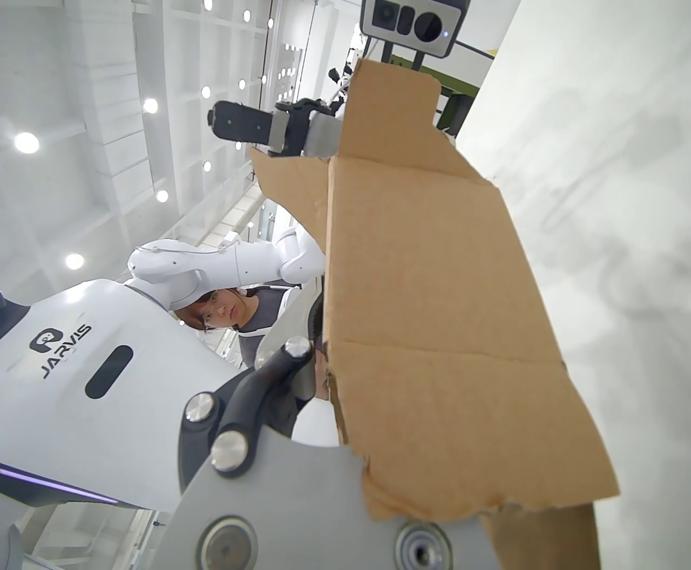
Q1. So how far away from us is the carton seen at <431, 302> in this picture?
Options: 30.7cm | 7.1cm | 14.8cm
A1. 7.1cm

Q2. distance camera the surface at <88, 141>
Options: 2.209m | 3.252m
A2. 3.252m

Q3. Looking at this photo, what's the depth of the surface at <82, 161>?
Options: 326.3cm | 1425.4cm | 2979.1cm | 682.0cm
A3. 326.3cm

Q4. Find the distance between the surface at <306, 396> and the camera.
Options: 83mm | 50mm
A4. 83mm

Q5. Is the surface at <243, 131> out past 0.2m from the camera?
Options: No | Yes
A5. No

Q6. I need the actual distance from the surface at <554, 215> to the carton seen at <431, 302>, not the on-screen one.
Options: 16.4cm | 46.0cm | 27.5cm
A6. 27.5cm

